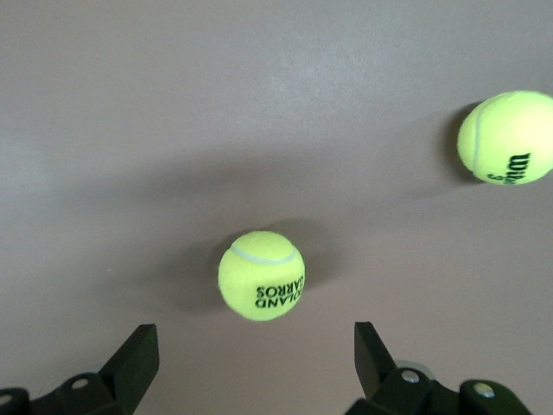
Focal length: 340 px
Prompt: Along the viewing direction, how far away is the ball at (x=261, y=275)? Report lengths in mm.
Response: Around 238mm.

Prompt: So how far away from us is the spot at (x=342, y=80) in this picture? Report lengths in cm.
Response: Around 26.0cm.

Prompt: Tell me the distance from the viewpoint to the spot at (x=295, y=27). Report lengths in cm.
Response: Around 25.0cm.

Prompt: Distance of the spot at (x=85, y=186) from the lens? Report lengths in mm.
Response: Around 274mm.

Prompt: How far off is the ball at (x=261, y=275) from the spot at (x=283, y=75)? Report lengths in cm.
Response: Around 15.2cm.

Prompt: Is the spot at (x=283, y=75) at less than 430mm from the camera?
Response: Yes.

